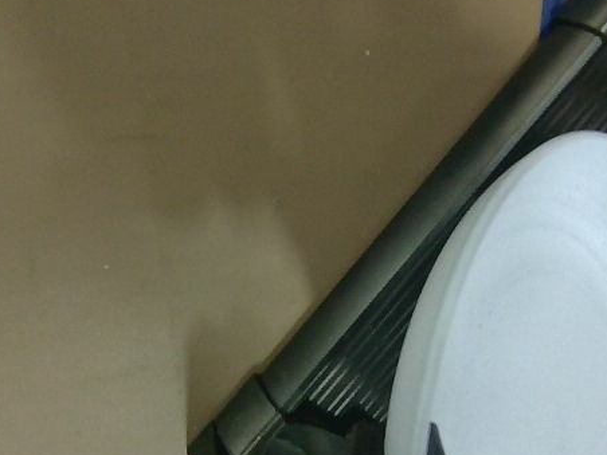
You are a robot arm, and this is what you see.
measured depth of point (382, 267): 214mm.
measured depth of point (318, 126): 208mm.
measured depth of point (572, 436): 209mm.
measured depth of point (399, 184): 225mm.
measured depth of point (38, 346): 210mm.
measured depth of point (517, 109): 208mm.
